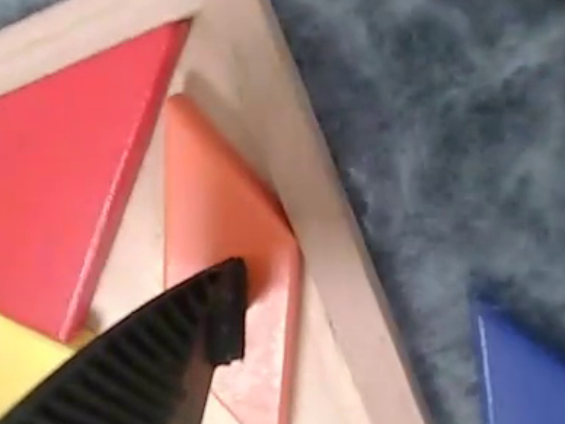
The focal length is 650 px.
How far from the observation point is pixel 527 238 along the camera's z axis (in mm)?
118

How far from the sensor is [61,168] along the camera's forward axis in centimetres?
12.4

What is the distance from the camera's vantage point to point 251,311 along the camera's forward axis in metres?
0.13

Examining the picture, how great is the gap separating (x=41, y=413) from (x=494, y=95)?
0.08 metres

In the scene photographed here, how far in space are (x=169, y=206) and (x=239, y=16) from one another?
0.04 meters

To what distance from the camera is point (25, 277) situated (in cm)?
13.3

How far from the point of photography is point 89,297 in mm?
138

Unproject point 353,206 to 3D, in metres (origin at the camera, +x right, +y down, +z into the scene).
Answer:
(0.013, -0.001, 0.122)

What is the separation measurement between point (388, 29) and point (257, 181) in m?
0.04

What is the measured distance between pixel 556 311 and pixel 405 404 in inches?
1.31

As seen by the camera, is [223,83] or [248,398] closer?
[223,83]

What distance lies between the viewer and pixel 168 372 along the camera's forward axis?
0.321ft

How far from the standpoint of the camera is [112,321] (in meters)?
0.14

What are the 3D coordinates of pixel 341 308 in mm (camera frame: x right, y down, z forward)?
(11, 18, 123)

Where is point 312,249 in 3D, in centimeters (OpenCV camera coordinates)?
(0.5, 0.7, 12.1)

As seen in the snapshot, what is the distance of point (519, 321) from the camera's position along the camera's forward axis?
0.402ft

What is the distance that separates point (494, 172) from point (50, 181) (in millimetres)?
82

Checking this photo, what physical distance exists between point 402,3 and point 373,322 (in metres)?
0.06

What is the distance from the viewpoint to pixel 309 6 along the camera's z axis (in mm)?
111

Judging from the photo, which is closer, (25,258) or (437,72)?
(437,72)

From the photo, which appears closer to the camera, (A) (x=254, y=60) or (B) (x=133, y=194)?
(A) (x=254, y=60)
